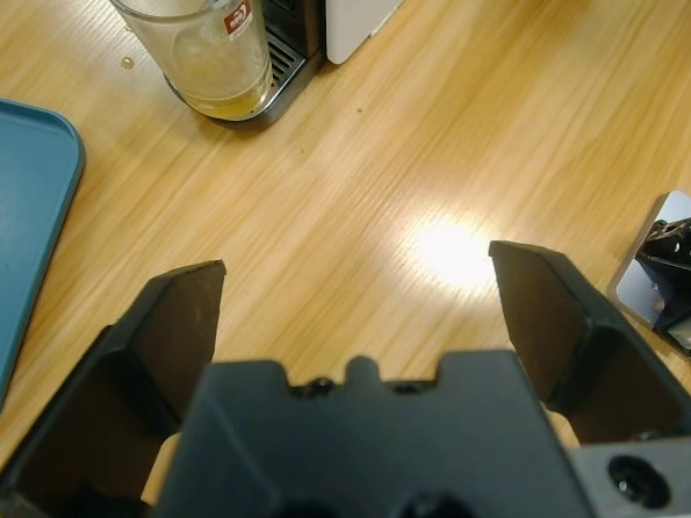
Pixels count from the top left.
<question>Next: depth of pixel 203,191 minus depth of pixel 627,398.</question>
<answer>19.7 cm</answer>
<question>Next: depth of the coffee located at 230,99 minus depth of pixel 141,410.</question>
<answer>15.3 cm</answer>
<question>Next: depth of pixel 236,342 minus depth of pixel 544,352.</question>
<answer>15.9 cm</answer>
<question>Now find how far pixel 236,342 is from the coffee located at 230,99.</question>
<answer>16.1 cm</answer>
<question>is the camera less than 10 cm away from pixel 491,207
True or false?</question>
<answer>false</answer>
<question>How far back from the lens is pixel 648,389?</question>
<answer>6.0 cm</answer>
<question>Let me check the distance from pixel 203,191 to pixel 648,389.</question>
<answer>26.9 cm</answer>
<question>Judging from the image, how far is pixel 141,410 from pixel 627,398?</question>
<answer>10.4 cm</answer>
